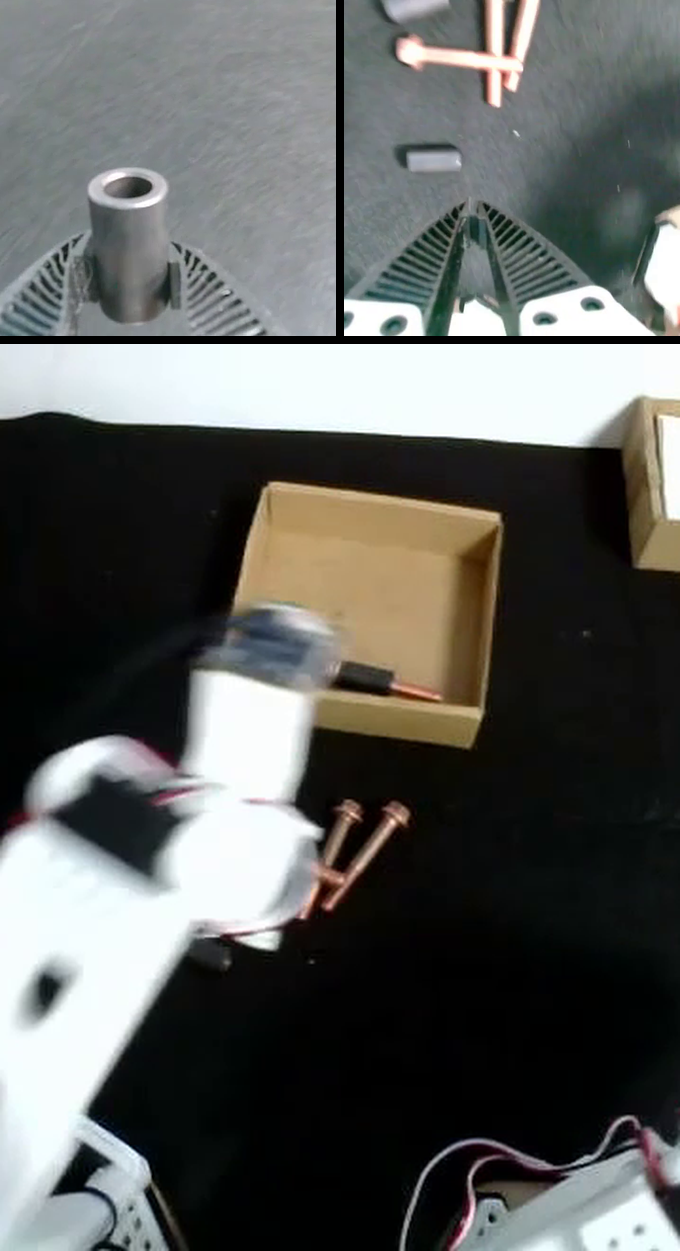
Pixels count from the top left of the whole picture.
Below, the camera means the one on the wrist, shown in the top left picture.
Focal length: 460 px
The estimated depth of the held sleeve at pixel x=126, y=226 from the camera is one hundred eight millimetres.
The width across the held sleeve at pixel x=126, y=226 works out to twenty millimetres.
The object referred to as the held sleeve at pixel x=126, y=226 is roughly forty-one millimetres long.
